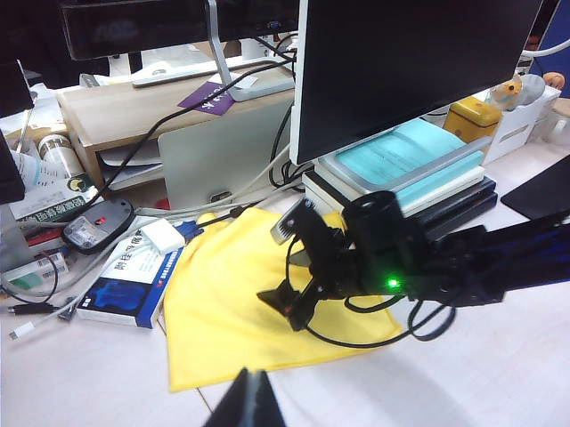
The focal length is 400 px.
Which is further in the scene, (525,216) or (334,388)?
(525,216)

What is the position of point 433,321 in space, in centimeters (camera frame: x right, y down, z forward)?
(19.3, 14.7, 55.7)

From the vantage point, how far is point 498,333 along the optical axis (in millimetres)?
548

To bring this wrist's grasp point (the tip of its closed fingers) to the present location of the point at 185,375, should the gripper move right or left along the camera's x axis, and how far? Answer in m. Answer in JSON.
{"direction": "left", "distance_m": 0.116}

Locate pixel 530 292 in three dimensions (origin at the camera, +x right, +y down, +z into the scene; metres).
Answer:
(0.354, 0.116, 0.606)

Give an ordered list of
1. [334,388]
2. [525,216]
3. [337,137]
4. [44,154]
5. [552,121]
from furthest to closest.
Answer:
[552,121]
[525,216]
[44,154]
[337,137]
[334,388]

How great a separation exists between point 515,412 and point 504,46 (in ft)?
1.791

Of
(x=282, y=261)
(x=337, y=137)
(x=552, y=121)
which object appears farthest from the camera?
(x=552, y=121)

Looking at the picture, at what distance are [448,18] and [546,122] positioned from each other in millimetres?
533

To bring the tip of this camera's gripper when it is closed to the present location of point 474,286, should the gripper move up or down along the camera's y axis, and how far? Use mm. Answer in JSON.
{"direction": "down", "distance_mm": 28}

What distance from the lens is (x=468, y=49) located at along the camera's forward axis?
0.603 metres

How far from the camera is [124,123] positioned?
0.655 m

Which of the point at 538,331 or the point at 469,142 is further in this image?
the point at 469,142

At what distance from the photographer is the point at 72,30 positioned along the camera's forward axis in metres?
0.594

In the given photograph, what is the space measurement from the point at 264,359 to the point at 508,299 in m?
0.366

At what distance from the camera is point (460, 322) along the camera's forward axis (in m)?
0.558

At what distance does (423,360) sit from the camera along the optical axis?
1.674 ft

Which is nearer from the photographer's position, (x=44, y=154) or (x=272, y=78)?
(x=44, y=154)

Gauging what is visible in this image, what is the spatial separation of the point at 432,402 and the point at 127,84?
0.727 metres

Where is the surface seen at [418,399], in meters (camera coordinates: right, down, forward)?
(0.146, 0.215, 0.472)

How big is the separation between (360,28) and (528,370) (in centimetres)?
46.2

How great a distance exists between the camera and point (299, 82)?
0.443 m

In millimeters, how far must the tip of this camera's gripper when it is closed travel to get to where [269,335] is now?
445

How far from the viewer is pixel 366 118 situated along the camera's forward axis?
0.542 metres

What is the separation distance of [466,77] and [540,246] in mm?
394

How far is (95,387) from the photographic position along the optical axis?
1.516 feet

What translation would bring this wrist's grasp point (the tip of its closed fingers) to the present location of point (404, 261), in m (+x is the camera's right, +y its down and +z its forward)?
(0.124, 0.010, 0.317)
